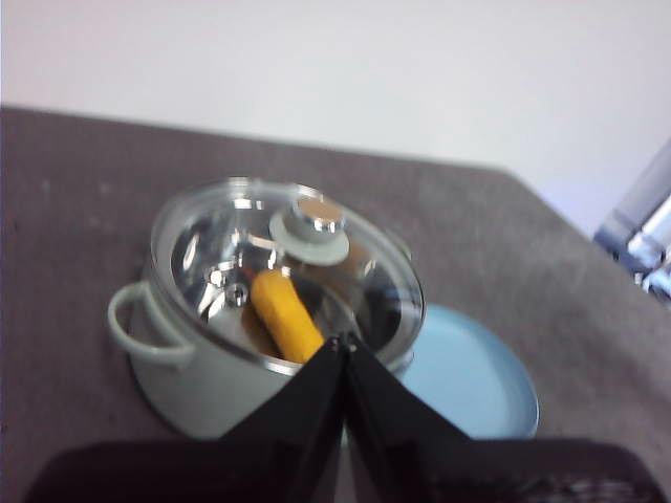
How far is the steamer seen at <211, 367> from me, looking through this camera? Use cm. 32.2 cm.
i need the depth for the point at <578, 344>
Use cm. 71.2 cm.
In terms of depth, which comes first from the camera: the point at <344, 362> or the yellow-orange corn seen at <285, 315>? The point at <344, 362>.
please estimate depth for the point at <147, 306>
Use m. 0.346 m.
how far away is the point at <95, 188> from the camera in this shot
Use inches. 24.1 in.
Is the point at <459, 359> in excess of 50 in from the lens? No.
